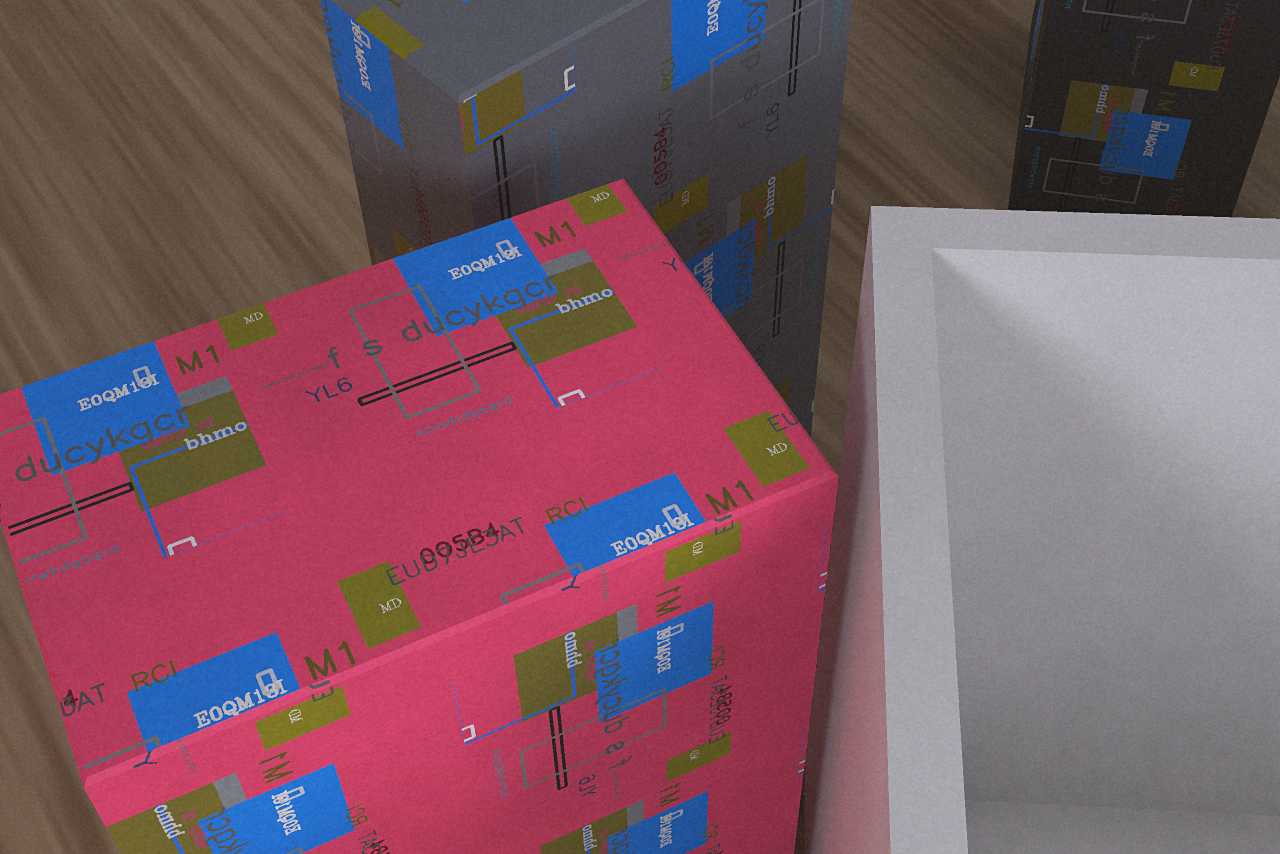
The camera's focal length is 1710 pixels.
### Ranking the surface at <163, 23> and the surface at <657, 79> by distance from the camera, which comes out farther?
the surface at <163, 23>

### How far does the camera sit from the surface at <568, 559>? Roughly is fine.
222 mm

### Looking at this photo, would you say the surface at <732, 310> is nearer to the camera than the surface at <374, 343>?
no

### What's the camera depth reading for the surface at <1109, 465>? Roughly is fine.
282 mm

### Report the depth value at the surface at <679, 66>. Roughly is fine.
305 mm

